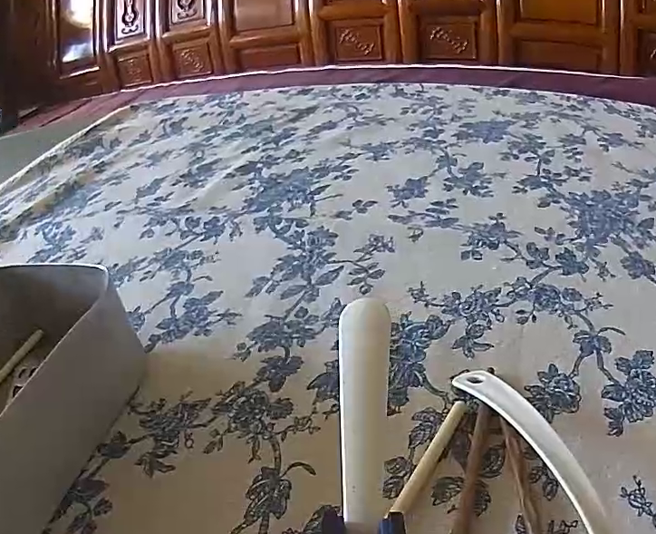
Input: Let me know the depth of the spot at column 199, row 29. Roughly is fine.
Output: approx. 1441 millimetres
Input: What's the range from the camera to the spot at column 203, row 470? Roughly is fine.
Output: approx. 211 millimetres
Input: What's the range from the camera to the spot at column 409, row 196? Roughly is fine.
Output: approx. 384 millimetres
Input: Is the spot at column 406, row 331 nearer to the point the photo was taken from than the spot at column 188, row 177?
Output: yep
